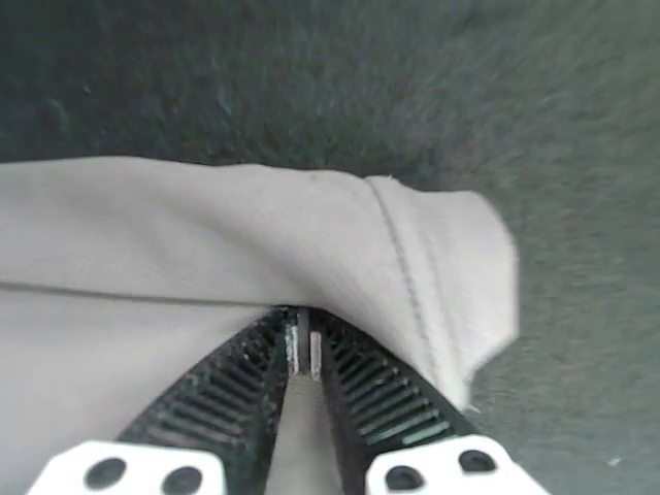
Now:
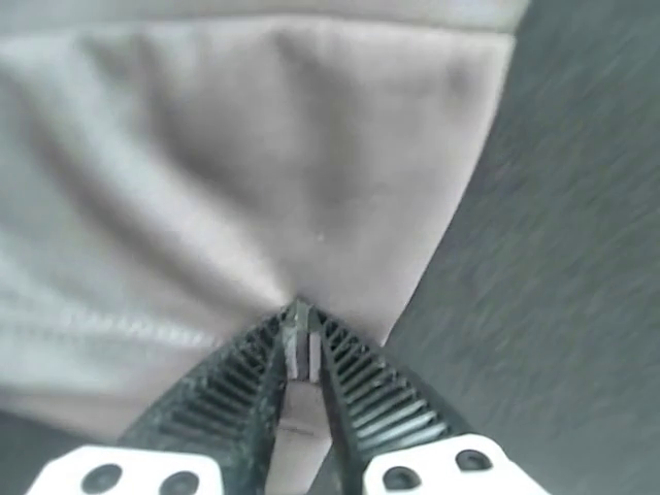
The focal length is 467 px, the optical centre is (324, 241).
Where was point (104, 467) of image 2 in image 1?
on the gripper
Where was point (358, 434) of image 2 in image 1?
moved
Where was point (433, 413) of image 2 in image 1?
on the gripper
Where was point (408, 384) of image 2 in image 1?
on the gripper
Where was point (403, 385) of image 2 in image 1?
on the gripper
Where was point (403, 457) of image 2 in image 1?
on the gripper
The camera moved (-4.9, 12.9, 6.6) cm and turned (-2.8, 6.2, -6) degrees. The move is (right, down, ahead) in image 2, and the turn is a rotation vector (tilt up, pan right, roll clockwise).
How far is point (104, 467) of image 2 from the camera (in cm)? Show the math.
In image 1: it moves with the camera, so can't triangulate
Estimated depth ≈ 7.3 cm
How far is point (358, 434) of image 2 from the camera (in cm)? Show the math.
In image 1: it moved, so can't triangulate
Estimated depth ≈ 8.7 cm
